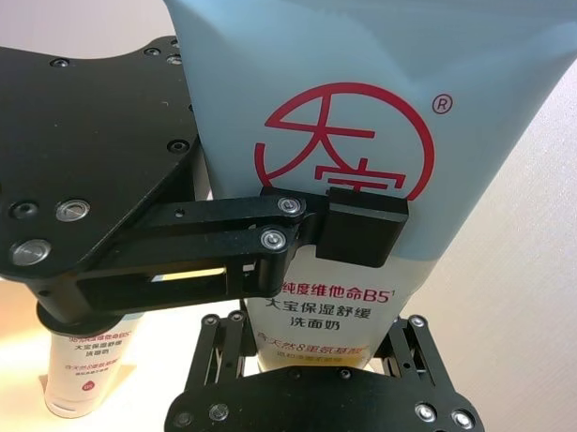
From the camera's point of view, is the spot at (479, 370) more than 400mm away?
No.
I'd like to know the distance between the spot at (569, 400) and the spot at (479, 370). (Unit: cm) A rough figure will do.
Approximately 6cm.
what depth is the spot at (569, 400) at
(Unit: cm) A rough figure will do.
That's 28cm.
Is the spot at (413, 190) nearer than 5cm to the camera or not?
No.
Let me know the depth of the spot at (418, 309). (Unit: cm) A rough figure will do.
I'd say 36cm.
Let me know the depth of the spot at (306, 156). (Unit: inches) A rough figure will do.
3in from the camera.
